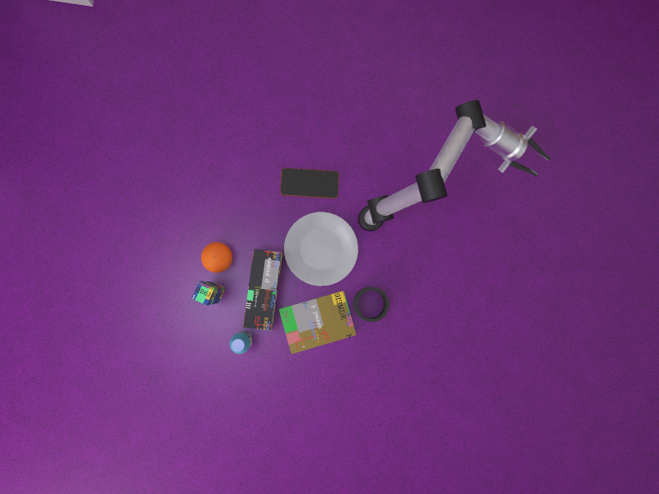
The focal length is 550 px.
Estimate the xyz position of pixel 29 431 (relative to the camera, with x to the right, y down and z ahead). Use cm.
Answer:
(-77.4, 47.4, 140.4)

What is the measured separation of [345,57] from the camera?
1525mm

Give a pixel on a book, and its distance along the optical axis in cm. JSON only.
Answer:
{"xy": [317, 322], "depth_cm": 145.7}

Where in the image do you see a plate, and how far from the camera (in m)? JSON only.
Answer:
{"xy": [320, 249], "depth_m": 1.478}

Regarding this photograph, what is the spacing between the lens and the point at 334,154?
59.19 inches

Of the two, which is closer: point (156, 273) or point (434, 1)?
point (156, 273)

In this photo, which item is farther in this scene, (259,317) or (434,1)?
(434,1)

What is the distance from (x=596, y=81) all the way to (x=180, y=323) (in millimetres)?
1350

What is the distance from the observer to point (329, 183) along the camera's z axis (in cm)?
148.8

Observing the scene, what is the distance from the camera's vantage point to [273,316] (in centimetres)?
145.9

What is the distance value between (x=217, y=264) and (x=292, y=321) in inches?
9.82

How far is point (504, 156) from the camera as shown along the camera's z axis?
1.22 meters

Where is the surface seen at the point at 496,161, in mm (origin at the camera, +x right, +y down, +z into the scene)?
(468, -239, 1529)

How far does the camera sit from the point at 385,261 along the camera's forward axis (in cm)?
149.1

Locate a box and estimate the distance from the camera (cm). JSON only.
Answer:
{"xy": [208, 293], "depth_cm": 126.1}

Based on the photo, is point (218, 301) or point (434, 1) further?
point (434, 1)

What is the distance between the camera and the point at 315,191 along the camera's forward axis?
1.49 metres

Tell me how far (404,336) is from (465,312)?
17.9cm

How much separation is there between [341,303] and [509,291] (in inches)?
18.41

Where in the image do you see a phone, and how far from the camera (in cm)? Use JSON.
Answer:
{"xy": [309, 183], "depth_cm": 148.5}

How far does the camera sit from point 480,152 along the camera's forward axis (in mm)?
1528
